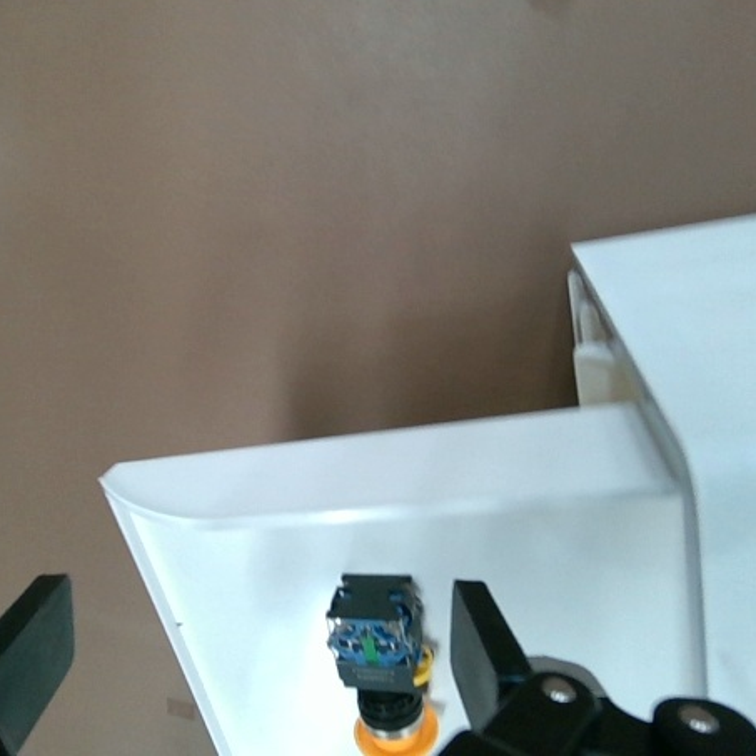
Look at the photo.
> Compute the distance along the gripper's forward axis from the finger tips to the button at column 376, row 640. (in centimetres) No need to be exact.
~10 centimetres
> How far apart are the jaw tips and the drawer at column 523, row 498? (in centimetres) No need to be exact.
~8 centimetres
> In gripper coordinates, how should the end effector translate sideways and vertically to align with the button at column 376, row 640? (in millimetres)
40 millimetres to the right, 72 millimetres down
